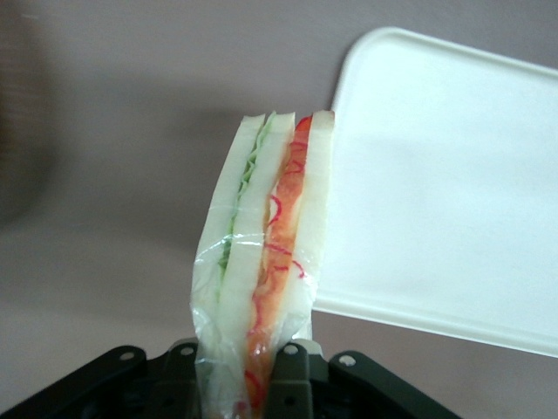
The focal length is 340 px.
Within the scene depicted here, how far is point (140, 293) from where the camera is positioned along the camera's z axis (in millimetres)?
367

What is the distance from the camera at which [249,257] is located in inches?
4.79

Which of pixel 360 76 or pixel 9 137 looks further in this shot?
pixel 9 137

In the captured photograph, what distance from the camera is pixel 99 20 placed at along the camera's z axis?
0.264 metres

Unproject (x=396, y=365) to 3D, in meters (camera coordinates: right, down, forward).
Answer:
(0.136, 0.179, 0.398)

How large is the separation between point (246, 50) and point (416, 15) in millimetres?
134

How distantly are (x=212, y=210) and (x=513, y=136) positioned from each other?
287mm

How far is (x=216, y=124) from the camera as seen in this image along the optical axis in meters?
0.294

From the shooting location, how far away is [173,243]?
341 mm

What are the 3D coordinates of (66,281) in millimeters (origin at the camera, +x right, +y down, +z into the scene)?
(-232, 73, 364)

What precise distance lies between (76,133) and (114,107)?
0.146 feet

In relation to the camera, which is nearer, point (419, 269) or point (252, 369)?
point (252, 369)

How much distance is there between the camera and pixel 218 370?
0.106 m

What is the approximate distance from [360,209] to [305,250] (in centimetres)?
20.4

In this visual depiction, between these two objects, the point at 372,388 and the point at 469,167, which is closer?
the point at 372,388

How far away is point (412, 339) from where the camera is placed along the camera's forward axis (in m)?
0.382

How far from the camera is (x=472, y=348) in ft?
1.267
